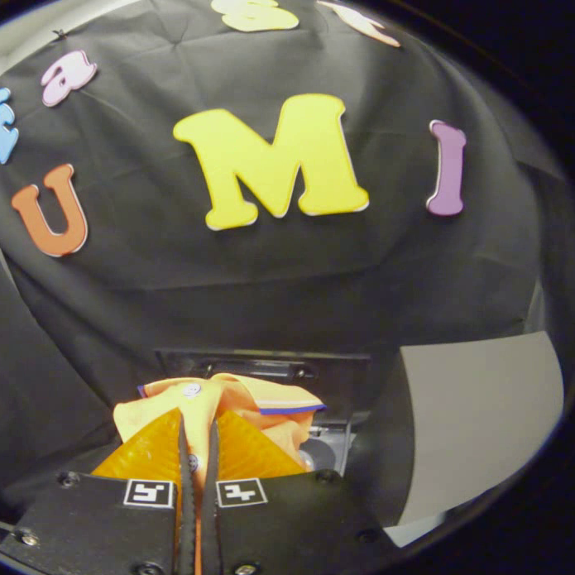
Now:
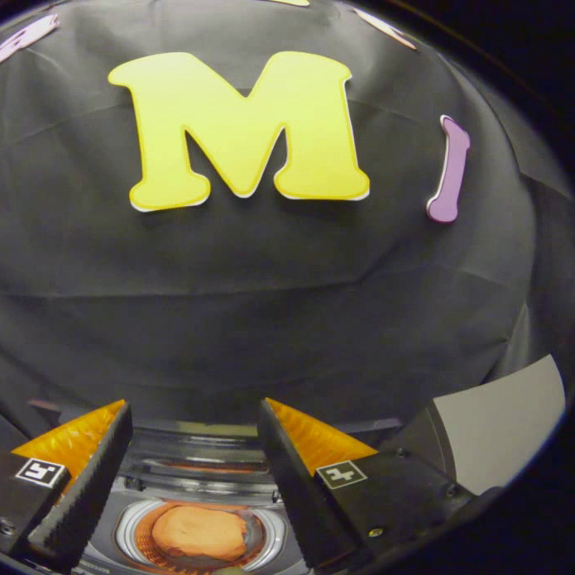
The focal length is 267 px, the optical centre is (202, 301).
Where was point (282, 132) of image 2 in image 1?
[299, 168]
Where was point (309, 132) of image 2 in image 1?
[318, 165]
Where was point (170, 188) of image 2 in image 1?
[231, 213]
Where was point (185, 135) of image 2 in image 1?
[236, 177]
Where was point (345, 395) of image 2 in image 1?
[375, 361]
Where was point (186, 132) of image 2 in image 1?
[236, 175]
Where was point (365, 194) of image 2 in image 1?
[366, 204]
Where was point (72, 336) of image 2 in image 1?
[166, 317]
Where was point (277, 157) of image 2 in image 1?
[298, 186]
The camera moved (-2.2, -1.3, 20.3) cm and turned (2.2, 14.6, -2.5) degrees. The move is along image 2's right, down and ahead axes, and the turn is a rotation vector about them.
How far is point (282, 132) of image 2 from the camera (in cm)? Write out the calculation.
Same point in image 1: (299, 168)
Lens distortion: too large to triangulate
Estimated depth ≈ 28.3 cm
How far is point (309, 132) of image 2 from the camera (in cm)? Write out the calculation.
Same point in image 1: (318, 165)
Lens distortion: too large to triangulate
Estimated depth ≈ 27.7 cm
